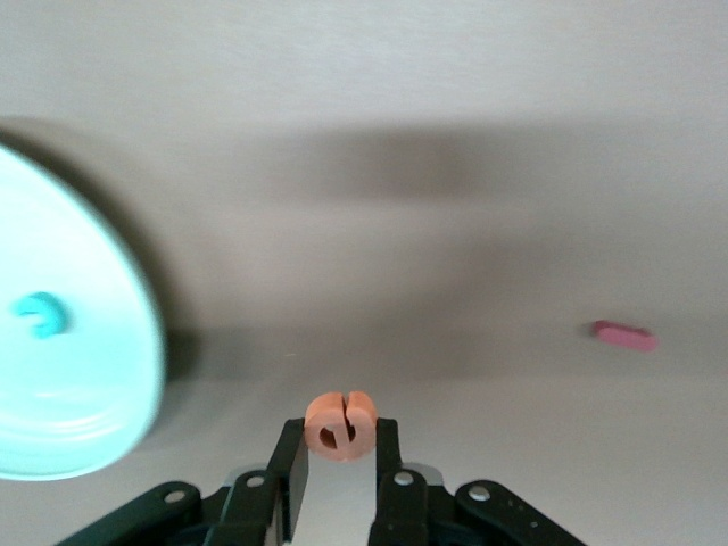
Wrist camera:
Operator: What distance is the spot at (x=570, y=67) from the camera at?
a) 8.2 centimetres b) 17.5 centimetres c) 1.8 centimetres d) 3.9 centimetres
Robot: b) 17.5 centimetres
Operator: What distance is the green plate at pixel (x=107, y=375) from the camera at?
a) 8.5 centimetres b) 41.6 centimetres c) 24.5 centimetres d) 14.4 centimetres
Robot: c) 24.5 centimetres
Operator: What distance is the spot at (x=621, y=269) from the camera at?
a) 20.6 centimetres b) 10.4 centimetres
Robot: a) 20.6 centimetres
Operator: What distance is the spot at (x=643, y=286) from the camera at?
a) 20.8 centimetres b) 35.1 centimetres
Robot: a) 20.8 centimetres
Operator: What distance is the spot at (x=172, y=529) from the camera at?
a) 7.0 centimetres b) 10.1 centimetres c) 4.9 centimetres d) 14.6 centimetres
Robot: b) 10.1 centimetres
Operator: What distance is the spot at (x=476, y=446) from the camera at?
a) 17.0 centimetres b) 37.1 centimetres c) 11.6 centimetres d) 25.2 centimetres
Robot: d) 25.2 centimetres
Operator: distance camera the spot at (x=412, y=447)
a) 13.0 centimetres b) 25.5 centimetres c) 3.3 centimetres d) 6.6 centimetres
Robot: b) 25.5 centimetres
